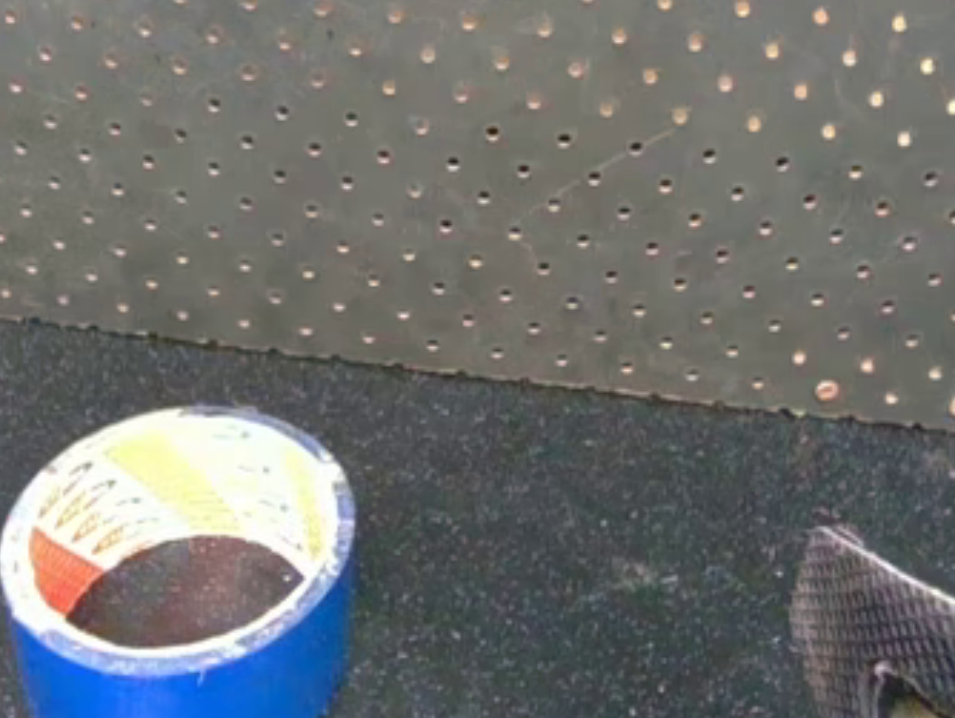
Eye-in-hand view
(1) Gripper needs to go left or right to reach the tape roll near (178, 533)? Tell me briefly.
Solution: That's left.
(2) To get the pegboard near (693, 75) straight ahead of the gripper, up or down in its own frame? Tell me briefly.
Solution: Shift down.
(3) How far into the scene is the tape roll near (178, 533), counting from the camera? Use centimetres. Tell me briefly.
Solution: Estimated at 30.0 centimetres.
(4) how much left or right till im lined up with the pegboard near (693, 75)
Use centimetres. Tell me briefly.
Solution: I'd say 10.6 centimetres right.
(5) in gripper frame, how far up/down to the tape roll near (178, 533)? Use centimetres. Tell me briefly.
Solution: It's 14.5 centimetres down in the gripper's frame.
